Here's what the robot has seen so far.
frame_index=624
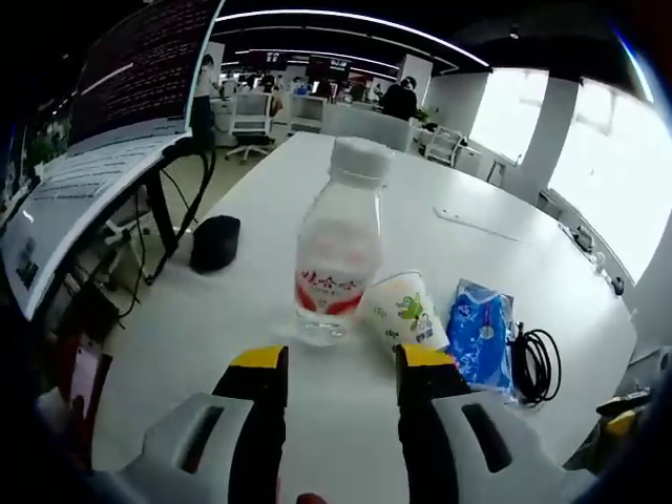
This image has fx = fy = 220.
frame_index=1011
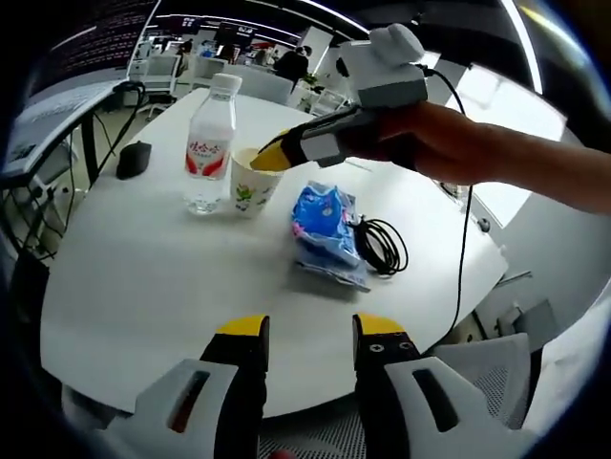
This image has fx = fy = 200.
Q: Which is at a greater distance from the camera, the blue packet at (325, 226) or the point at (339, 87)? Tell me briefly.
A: The point at (339, 87), it's more distant.
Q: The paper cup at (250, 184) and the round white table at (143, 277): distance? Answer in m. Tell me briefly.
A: My estimate is 0.16 metres.
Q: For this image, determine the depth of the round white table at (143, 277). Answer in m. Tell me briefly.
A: Around 0.15 metres.
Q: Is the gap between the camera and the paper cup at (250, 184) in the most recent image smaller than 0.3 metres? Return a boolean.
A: True
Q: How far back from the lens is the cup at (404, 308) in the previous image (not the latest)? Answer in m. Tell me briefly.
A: 0.18 metres.
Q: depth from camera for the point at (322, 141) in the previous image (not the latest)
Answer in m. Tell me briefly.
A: It's 0.80 metres away.
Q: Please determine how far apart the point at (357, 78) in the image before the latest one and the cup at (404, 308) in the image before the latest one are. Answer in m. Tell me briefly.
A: Straight line: 5.68 metres.
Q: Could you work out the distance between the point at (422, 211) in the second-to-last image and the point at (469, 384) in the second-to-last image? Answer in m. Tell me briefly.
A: About 0.39 metres apart.
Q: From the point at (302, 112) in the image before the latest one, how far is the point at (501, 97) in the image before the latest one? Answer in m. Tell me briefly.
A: 3.71 metres
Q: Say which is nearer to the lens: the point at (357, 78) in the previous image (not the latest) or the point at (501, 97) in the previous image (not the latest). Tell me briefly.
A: Pretty sure it's the point at (501, 97) in the previous image (not the latest).
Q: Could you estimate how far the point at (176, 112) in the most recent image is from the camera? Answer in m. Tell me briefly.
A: It's 0.43 metres away.
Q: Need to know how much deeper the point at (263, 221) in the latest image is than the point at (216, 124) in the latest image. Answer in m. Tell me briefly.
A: 0.12 metres, approximately.
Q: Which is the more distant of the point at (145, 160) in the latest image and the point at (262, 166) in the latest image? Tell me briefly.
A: My answer is the point at (145, 160) in the latest image.
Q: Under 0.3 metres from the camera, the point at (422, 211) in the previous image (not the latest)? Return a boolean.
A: False
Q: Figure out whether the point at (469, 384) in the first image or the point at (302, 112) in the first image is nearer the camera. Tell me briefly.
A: Closer: the point at (469, 384) in the first image
